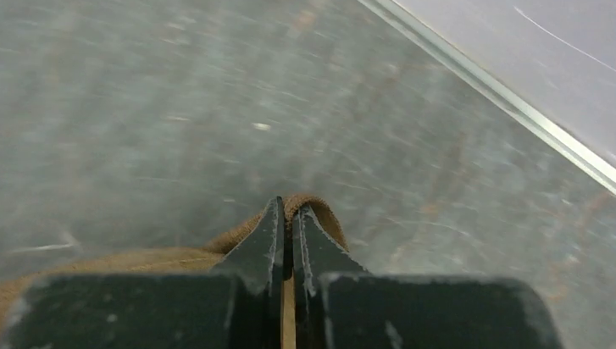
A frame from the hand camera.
How far off is the point at [168, 22] from whoever took this picture? Roughly is fine.
37 cm
Identify whichever of the point at [161, 15] and the point at [528, 80] lies farther from the camera.
the point at [161, 15]
depth from camera for the point at [241, 138]
Roughly is fine.
33 cm
Given the point at [442, 15] and the point at [613, 126], return the one closer to the camera.
the point at [613, 126]
What's the camera's distance to the point at [408, 268]? Roughly is fine.
28 cm
